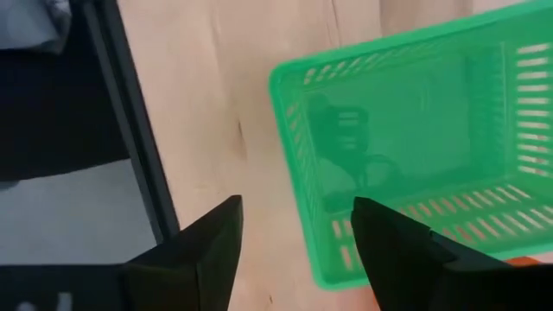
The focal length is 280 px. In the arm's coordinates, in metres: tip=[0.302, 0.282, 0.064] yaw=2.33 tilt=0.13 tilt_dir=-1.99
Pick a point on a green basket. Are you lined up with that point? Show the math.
Green basket: at (413, 111)
Spot straight below the gripper: (300, 190)
Gap right in the image ≈ 0.071 m
Gap up in the image ≈ 0.031 m
Image right, in the arm's axes = (cos(yaw), sin(yaw)) = (cos(2.33), sin(2.33)) = (-0.688, 0.725)
Image up, in the arm's axes = (-sin(yaw), cos(yaw)) = (-0.725, -0.688)
Move = gap right × image right + gap up × image up = 0.071 × (-0.688, 0.725) + 0.031 × (-0.725, -0.688) = (-0.071, 0.030) m
Goal = tip + move = (0.302, 0.282) + (-0.071, 0.030) = (0.231, 0.312) m
Distance to move = √((-0.071)² + 0.030²) = 0.077 m
Lined up (within 0.02 m)? 0.077 ≥ 0.02, so no
